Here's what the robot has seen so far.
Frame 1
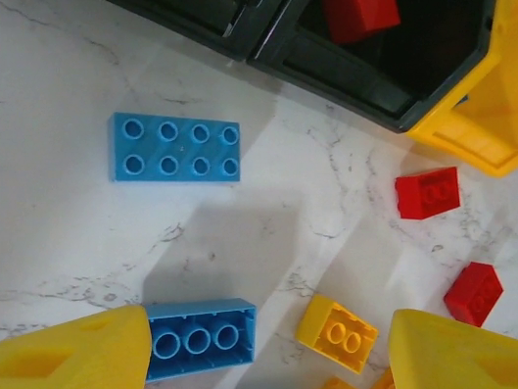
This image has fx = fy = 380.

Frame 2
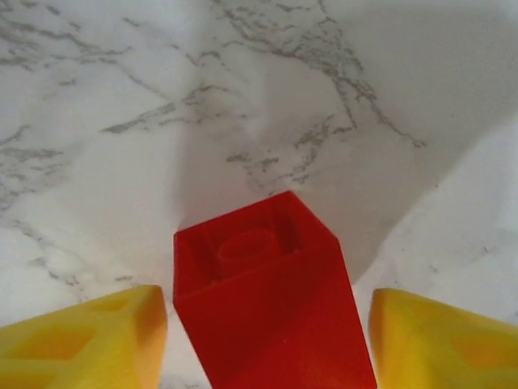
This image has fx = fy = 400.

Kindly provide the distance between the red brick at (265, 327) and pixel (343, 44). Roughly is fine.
7cm
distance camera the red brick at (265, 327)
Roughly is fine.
7cm
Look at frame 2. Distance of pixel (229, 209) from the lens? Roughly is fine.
10cm
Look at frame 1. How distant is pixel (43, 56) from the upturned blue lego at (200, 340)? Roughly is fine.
16cm
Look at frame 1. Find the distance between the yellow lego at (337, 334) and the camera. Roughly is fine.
24cm
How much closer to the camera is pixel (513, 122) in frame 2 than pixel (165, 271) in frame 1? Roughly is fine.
10cm
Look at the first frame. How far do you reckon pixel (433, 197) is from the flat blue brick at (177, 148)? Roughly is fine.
19cm
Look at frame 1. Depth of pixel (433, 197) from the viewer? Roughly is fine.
28cm
